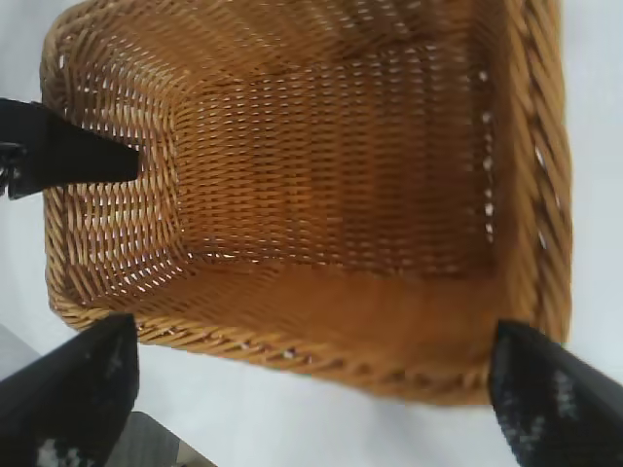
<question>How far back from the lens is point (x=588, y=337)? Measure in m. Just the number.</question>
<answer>0.259</answer>
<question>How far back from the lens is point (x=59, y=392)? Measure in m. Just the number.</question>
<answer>0.086</answer>
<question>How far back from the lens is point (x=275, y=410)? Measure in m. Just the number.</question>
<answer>0.386</answer>
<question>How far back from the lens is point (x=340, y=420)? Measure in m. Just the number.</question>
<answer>0.353</answer>
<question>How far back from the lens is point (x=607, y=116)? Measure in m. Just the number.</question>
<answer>0.252</answer>
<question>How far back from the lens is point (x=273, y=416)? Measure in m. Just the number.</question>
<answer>0.389</answer>
